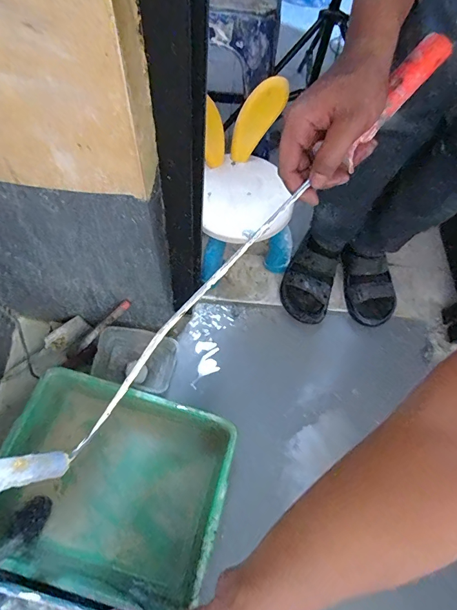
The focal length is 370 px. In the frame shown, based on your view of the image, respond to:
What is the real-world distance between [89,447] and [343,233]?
0.731m

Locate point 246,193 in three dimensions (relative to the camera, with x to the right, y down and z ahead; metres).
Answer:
(0.039, -0.241, 0.789)

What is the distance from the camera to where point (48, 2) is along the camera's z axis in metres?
0.244

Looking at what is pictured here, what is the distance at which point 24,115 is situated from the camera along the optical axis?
0.328 metres

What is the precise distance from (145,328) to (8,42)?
2.041ft

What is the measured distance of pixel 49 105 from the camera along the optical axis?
314mm

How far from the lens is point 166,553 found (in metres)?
0.690

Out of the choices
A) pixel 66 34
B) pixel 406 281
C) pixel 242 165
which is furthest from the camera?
pixel 406 281

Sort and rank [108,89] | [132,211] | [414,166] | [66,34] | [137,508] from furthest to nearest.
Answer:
[137,508] → [414,166] → [132,211] → [108,89] → [66,34]

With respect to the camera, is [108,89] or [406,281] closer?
[108,89]

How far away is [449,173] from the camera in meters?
0.618

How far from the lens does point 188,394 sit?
0.838m

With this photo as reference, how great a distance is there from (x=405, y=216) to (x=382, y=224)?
0.068m

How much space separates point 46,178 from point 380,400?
0.806m

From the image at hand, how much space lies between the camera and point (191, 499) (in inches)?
29.29

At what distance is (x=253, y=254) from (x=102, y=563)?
2.348ft

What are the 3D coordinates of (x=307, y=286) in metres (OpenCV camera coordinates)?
(0.186, -0.047, 0.880)

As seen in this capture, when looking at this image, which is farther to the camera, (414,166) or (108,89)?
(414,166)

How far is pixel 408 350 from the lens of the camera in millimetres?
912

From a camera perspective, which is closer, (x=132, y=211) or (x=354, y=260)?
(x=132, y=211)

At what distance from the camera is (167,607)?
2.074 ft

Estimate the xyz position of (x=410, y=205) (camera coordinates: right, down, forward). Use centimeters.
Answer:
(37.0, -20.5, 75.7)

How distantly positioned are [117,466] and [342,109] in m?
0.747
